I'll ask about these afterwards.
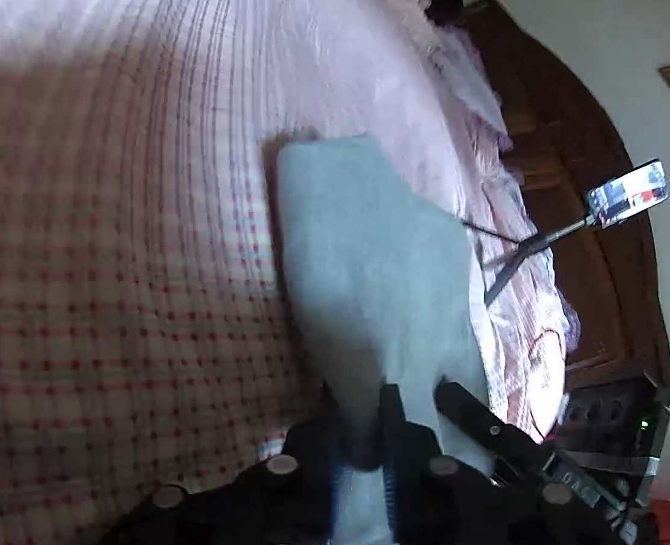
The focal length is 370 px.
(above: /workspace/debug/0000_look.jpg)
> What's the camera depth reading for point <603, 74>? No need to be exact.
126 centimetres
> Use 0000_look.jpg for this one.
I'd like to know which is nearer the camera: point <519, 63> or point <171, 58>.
Point <171, 58>
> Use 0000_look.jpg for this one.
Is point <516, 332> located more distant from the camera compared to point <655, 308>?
No
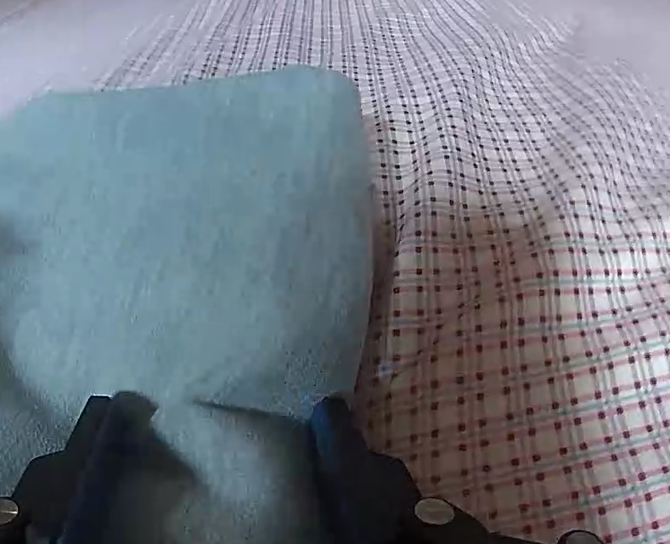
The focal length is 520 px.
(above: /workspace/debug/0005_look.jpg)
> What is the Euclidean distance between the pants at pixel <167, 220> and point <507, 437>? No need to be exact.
12 centimetres
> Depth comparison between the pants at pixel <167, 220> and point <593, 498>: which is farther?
The pants at pixel <167, 220>
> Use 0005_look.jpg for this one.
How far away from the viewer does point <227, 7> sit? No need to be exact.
44 centimetres
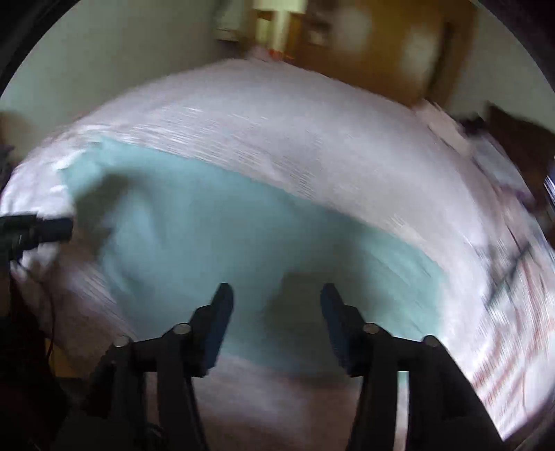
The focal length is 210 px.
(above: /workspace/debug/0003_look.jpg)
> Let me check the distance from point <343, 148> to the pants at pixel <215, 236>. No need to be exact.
34 centimetres
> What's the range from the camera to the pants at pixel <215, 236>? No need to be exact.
25 centimetres
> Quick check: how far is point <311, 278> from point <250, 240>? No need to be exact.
8 centimetres
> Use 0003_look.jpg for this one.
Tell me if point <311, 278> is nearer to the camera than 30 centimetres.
Yes
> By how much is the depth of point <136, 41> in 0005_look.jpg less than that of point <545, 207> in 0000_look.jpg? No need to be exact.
88 centimetres
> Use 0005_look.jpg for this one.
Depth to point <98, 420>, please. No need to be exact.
9 centimetres
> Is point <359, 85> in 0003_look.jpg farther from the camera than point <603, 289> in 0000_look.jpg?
Yes
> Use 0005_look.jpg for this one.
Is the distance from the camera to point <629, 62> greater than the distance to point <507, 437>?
Yes
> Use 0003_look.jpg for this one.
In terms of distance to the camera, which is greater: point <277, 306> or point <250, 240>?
Point <250, 240>
